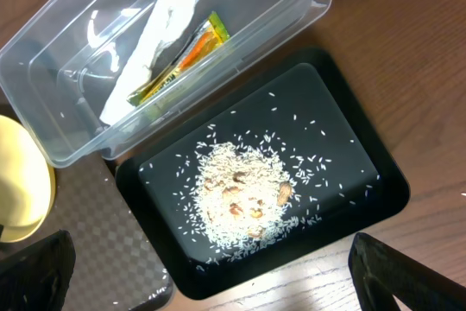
Is the black tray at <301, 87> inside 8 inches of the manipulator's finger tips? True or false? false
